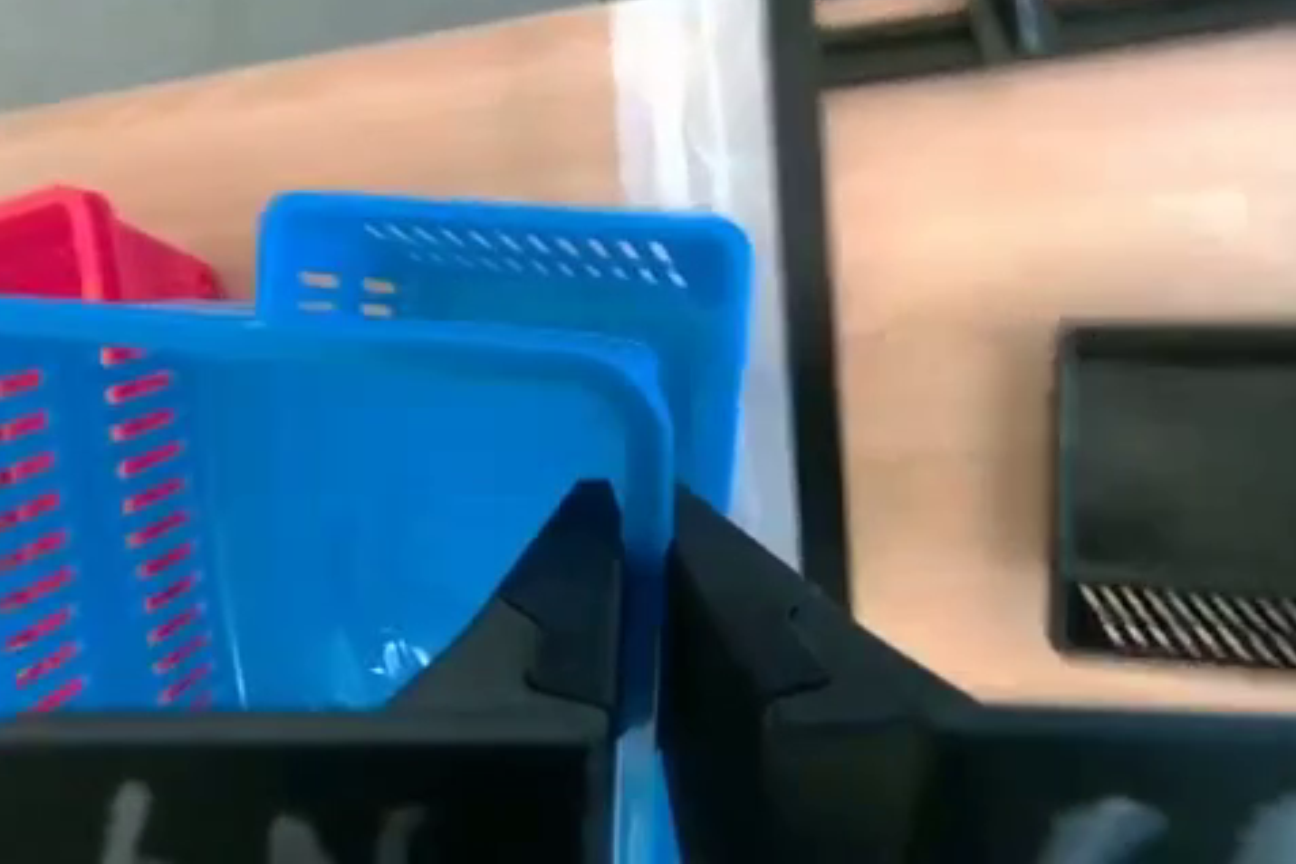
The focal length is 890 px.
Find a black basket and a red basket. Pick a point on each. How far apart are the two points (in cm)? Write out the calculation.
Black basket: at (1229, 552), depth: about 30.9 cm
Red basket: at (44, 243), depth: about 22.4 cm
Gap across the image: about 38.4 cm
Depth gap = 30.9 - 22.4 = 8.5 cm
Total distance = sqrt(gap across the image^2 + depth gap^2) = sqrt(38.4^2 + 8.5^2) = 39.3 cm
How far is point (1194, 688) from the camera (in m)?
0.312
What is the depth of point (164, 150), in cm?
28.3
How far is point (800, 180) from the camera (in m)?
0.189
